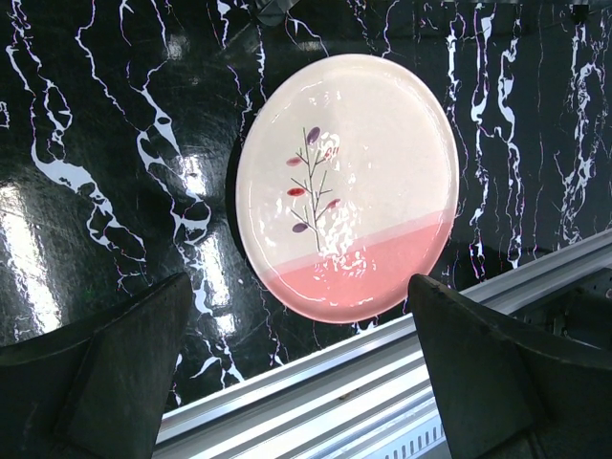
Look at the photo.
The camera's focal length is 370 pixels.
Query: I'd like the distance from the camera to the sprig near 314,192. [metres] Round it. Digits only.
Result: 0.28
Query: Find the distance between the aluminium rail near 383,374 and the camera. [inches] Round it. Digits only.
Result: 14
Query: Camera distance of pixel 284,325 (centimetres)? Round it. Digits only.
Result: 30
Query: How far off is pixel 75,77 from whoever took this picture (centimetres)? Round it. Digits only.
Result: 21
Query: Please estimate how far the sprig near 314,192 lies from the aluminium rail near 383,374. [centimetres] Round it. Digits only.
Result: 20
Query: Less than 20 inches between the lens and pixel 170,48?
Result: Yes.
